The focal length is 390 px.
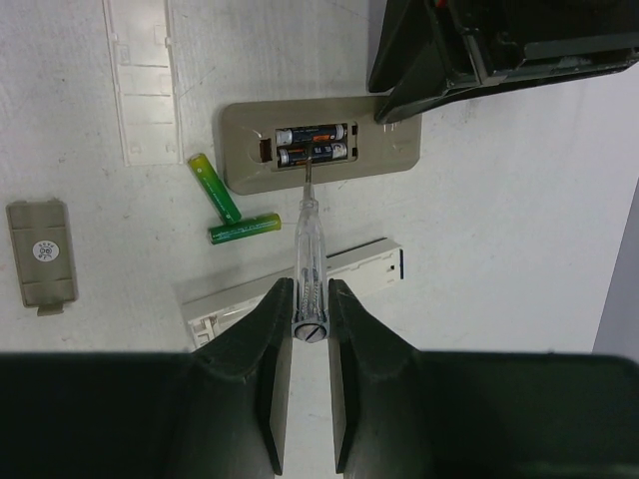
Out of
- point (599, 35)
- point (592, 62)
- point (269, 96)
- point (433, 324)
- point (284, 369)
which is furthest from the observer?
point (433, 324)

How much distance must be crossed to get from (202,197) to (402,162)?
12.8 cm

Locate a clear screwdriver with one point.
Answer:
(307, 235)

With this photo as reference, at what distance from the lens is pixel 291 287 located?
0.430 feet

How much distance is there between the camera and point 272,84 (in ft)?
0.722

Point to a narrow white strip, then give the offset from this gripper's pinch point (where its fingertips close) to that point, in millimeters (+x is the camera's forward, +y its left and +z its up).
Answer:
[140,81], offset (41, 84, 95)

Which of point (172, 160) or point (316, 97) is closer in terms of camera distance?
point (172, 160)

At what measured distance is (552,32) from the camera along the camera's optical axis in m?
0.144

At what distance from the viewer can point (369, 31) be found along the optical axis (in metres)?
0.235

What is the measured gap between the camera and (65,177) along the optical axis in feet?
0.624

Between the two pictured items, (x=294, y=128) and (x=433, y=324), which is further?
(x=433, y=324)

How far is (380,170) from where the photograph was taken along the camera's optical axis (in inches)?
9.88

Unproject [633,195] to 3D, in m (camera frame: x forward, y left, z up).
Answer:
(0.434, -0.353, 0.048)

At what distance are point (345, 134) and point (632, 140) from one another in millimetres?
352

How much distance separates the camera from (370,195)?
0.275 m

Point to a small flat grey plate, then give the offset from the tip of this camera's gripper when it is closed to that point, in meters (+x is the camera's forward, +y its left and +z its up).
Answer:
[41, 251], offset (0.045, 0.135, 0.012)

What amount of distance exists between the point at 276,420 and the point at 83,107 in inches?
7.03

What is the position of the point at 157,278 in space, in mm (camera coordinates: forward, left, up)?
(228, 93, -24)

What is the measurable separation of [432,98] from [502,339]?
32.5 cm

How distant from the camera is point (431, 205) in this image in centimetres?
30.4

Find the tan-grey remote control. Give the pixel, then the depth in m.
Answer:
(385,157), 0.246 m
